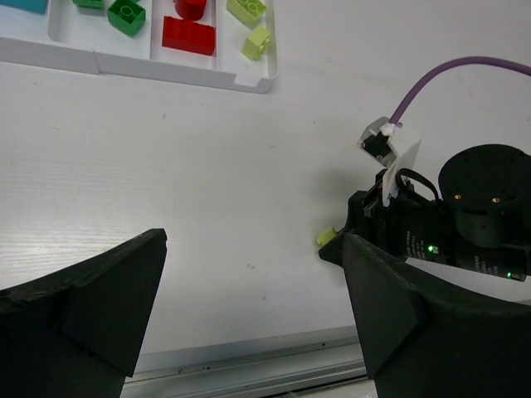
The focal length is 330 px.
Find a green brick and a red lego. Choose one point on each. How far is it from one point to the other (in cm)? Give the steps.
Green brick: at (247, 12), depth ≈ 44.2 cm
Red lego: at (185, 35), depth ≈ 40.3 cm
Offset across the image ≈ 9.2 cm
Depth offset = 44.2 - 40.3 = 3.9 cm
Distance = sqrt(offset across the image^2 + depth offset^2) = sqrt(9.2^2 + 3.9^2) = 10.0 cm
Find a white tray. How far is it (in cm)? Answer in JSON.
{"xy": [72, 37], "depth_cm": 37.7}
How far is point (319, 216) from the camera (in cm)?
43.6
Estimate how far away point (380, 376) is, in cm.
9.9
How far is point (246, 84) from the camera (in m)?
0.427
